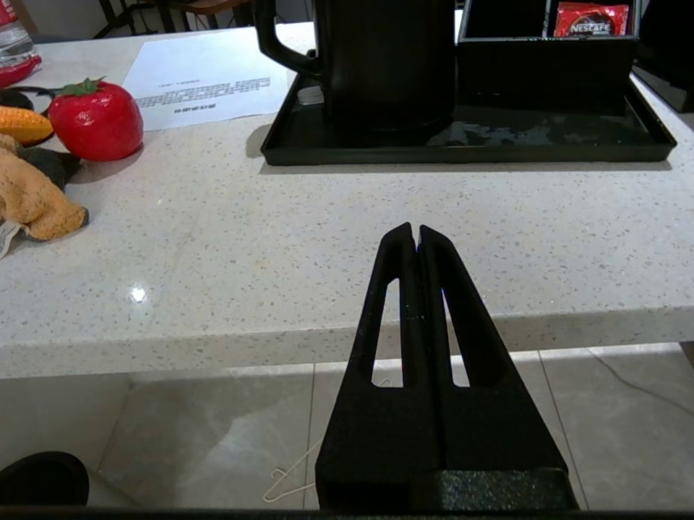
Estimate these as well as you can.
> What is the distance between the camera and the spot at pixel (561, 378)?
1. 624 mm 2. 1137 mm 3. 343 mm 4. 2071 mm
2
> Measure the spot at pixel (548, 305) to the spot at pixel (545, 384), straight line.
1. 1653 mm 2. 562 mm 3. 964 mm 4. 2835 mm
3
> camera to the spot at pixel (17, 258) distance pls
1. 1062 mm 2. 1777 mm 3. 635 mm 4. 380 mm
4
